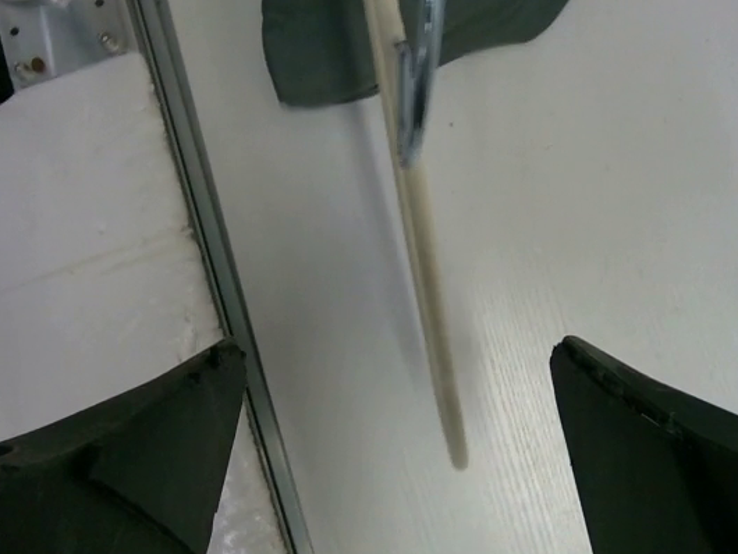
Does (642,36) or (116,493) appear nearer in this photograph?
(116,493)

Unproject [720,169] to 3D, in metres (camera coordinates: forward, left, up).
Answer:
(0.318, -0.215, 0.066)

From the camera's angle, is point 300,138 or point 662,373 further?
point 300,138

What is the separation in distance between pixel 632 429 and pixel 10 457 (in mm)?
97

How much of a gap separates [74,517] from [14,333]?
335mm

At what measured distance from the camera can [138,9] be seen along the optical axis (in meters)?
0.373

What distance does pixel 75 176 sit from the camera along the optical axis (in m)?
0.361

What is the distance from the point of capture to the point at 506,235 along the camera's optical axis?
1.083 ft

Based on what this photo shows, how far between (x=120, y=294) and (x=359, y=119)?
0.186 meters

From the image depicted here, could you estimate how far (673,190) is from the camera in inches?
12.61

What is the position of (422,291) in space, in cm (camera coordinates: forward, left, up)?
(33.3, -3.3, -0.9)

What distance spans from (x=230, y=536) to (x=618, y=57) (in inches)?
14.79

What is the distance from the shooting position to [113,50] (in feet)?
1.190

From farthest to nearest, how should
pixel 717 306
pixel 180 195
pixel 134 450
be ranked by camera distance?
1. pixel 180 195
2. pixel 717 306
3. pixel 134 450

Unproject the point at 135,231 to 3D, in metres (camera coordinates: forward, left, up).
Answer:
(0.352, 0.146, 0.029)

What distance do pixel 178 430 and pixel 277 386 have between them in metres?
0.235

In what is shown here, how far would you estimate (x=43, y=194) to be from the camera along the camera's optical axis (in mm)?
362

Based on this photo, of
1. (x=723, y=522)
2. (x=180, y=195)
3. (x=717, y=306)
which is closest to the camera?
(x=723, y=522)

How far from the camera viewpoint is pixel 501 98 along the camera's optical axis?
1.111 feet

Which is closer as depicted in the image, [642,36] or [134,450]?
[134,450]

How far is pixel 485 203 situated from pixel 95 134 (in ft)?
0.835

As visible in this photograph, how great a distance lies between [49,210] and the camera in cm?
36.0

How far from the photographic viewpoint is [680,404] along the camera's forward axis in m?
0.093
